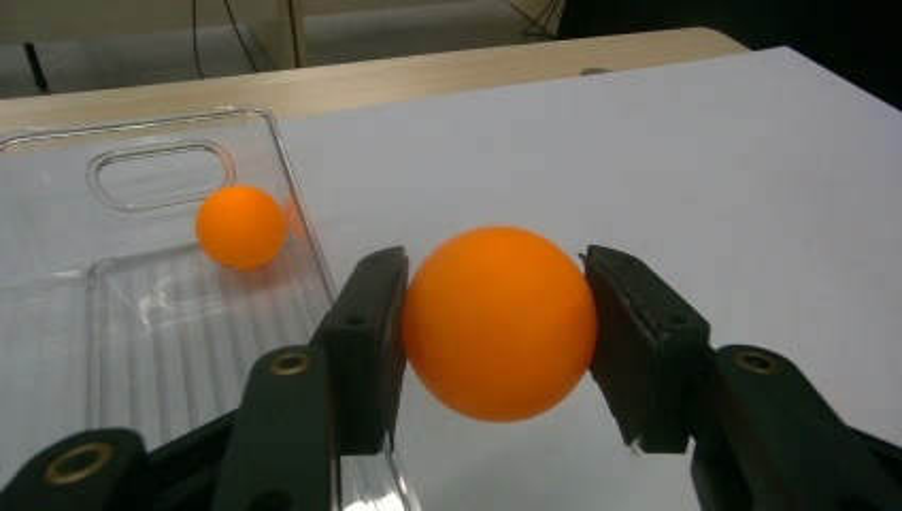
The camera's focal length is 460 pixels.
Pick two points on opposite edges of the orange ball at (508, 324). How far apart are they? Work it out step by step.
Physical size ≈ 3.7 cm
Endpoints: (403, 324), (596, 324)
Size in the image = 596 − 403 = 193 px
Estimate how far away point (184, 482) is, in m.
0.063
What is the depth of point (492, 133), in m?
0.340
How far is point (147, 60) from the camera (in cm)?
150.5
